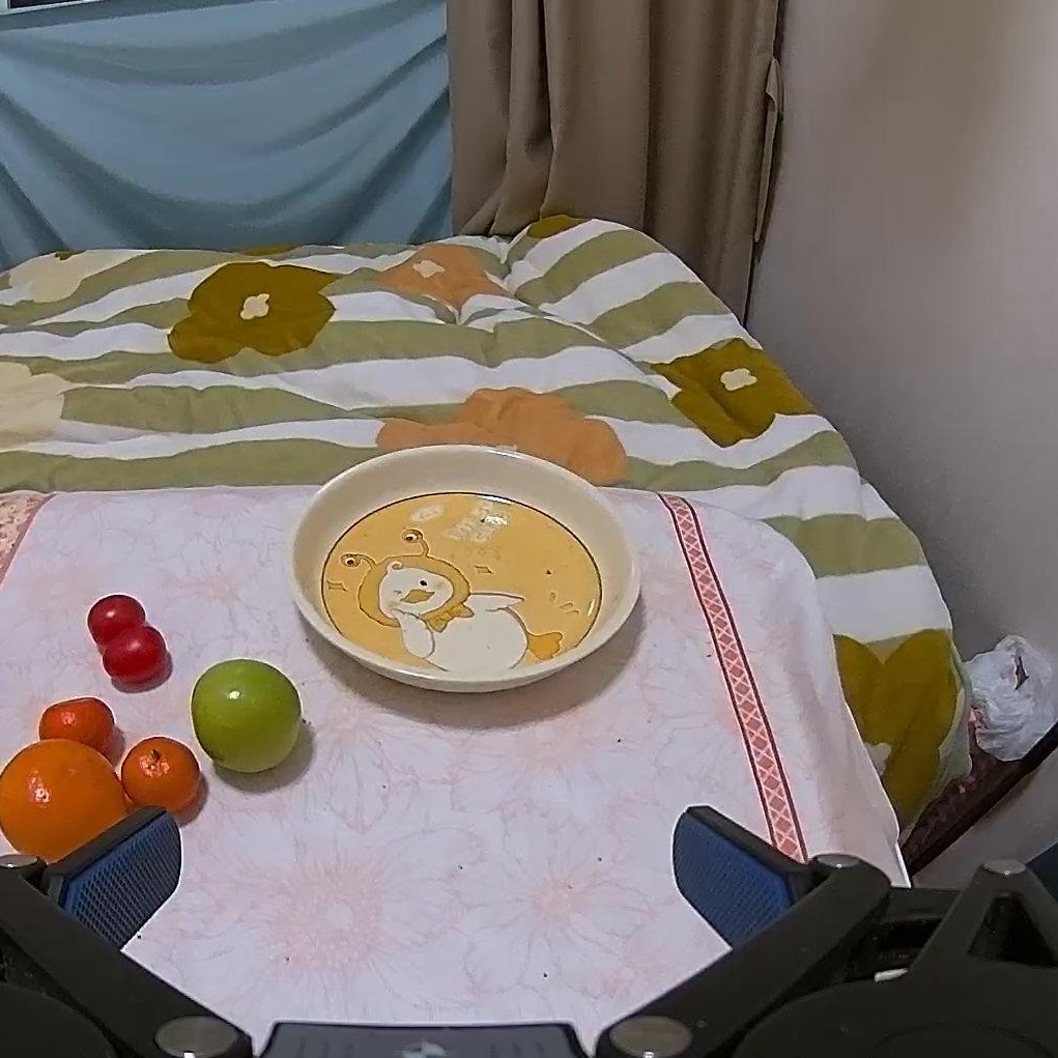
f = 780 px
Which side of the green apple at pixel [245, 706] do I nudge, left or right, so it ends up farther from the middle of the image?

right

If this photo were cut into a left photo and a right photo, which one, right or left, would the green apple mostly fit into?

left

